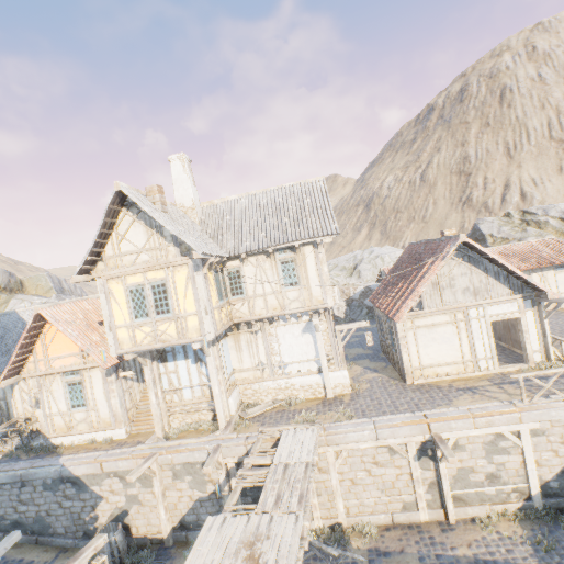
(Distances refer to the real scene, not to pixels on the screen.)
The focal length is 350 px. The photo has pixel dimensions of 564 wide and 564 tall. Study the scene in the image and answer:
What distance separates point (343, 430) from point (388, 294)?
8.27 meters

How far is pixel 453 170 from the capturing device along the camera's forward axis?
65515 mm

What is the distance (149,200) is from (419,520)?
1495cm

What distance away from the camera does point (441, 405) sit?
43.9 ft

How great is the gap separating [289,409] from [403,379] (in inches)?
209

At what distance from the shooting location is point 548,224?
32080 mm

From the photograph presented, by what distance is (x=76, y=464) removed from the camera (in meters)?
13.6

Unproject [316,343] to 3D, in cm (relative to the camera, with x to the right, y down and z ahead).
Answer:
(155, 281, 1622)

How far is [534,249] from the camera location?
25.2 m

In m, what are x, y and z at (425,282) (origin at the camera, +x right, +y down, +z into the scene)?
(5.81, 0.00, 14.59)

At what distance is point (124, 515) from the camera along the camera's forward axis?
1357cm

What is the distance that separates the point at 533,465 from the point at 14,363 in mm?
19954

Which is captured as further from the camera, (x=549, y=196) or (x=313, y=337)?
(x=549, y=196)

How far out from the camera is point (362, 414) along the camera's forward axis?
13.7 metres

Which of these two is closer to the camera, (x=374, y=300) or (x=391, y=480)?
(x=391, y=480)

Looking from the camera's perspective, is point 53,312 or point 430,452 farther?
point 53,312

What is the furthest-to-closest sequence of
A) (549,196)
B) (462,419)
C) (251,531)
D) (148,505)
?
(549,196), (148,505), (462,419), (251,531)

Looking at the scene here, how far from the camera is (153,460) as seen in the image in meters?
12.9

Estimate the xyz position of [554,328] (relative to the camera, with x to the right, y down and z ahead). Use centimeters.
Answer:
(1485, 252, 1993)

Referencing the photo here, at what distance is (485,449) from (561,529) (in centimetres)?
272

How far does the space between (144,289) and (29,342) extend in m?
6.56

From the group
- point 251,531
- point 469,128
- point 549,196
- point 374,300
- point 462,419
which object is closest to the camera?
point 251,531

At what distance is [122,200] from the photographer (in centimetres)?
1249
